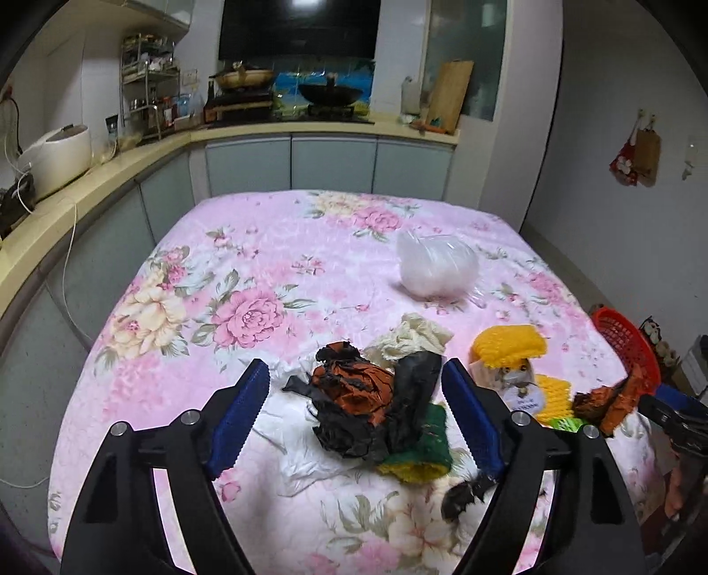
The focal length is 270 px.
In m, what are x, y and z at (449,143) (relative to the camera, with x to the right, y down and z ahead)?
(0.446, -0.698, 1.072)

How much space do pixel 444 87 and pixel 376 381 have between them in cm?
143.6

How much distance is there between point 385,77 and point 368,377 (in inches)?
68.07

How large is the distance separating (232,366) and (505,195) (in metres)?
1.21

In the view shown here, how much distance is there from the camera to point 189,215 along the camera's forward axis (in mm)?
399

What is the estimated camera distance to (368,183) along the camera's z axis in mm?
1149

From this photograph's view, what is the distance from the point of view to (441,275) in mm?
273

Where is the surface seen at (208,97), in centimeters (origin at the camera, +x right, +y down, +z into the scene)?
(-80.4, -109.1, 106.5)

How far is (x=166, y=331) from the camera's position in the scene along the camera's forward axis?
0.23 m

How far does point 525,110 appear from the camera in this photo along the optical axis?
73.8 centimetres

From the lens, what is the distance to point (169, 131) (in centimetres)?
89.7

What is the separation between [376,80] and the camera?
1.25 meters

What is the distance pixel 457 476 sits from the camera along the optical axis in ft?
0.51

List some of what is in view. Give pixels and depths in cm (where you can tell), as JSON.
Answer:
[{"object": "kitchen counter", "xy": [310, 128], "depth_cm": 94.5}, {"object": "beige rag", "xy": [412, 336], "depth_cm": 20.8}, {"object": "floral tablecloth", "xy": [248, 274], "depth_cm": 30.6}, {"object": "clear plastic bag", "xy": [436, 266]}]

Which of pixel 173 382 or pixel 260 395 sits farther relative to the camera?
pixel 173 382

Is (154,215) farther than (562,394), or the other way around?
(154,215)

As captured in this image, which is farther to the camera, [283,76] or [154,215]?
[283,76]

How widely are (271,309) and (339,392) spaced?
0.520 feet
